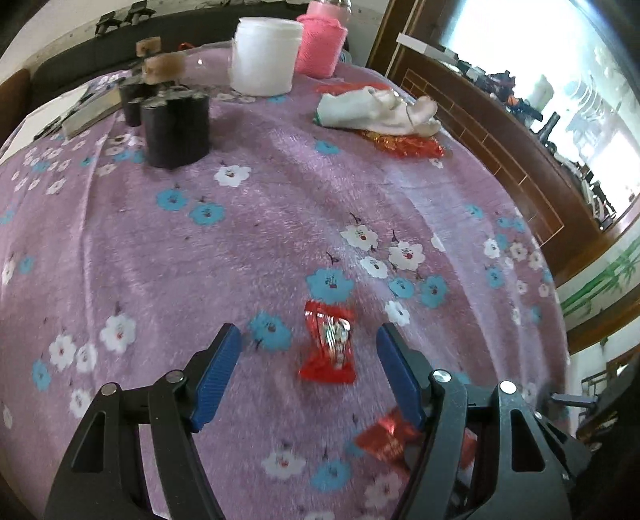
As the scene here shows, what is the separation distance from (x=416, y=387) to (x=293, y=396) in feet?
0.22

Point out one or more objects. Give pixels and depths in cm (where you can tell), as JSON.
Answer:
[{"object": "purple flowered cloth", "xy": [248, 240], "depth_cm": 14.9}, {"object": "pink-sleeved bottle", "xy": [322, 42]}, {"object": "small red candy packet", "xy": [330, 346], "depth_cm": 12.0}, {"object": "white cloth", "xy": [376, 108], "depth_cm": 20.5}, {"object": "white jar", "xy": [266, 56], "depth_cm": 20.7}]

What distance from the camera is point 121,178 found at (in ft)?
0.49

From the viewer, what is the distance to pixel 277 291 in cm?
13.7

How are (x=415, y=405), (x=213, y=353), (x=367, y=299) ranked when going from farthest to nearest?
(x=367, y=299) → (x=213, y=353) → (x=415, y=405)

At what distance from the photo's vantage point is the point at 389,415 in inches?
4.43

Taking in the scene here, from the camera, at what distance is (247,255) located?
0.14m

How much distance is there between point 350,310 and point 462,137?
91.6 centimetres

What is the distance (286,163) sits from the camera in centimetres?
18.4

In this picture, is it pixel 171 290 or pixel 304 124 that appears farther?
pixel 304 124

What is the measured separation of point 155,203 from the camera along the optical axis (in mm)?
146

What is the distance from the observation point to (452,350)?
0.14m

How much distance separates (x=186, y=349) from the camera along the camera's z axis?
11.1 cm

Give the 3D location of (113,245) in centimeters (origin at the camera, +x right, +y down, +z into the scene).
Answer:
(-12.8, -1.1, 12.5)

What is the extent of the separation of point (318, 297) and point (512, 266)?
223 mm

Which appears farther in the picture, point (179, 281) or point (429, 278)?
point (429, 278)

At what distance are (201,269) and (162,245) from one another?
0.105 ft

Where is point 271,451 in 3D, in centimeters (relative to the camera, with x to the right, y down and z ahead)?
(-1.8, 9.2, 9.4)
